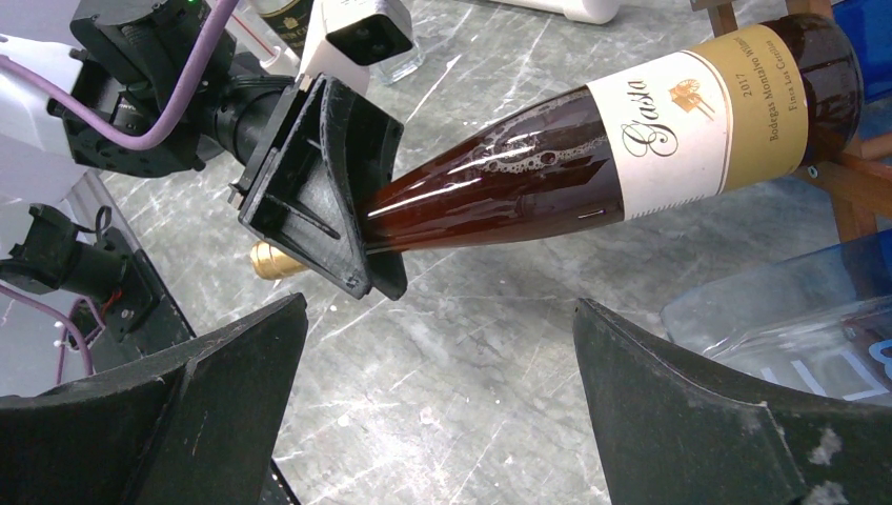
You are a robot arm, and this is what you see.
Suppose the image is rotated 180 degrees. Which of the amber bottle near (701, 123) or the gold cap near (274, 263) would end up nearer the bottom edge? the amber bottle
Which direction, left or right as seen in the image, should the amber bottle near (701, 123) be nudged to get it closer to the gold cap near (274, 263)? left
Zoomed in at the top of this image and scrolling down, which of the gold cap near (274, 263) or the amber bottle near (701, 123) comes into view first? the amber bottle
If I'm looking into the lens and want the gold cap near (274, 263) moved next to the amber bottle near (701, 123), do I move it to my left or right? left
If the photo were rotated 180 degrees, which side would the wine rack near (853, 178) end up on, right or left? left
